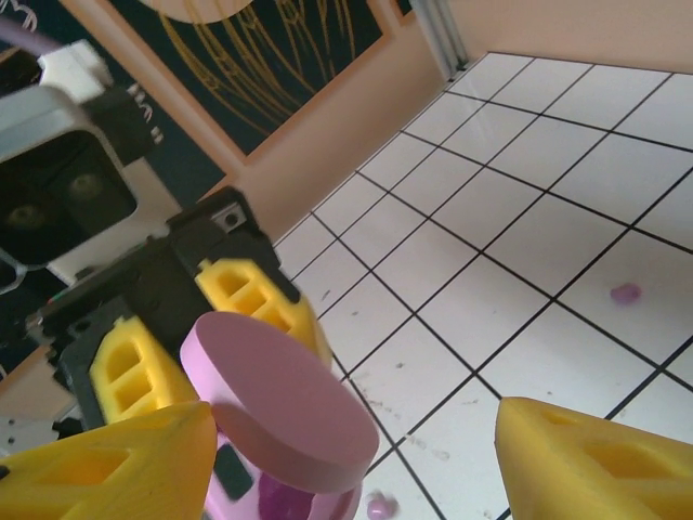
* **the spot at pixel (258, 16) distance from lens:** 62.0 cm
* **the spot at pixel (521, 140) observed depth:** 54.4 cm
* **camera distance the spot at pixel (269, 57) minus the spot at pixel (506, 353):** 26.1 cm
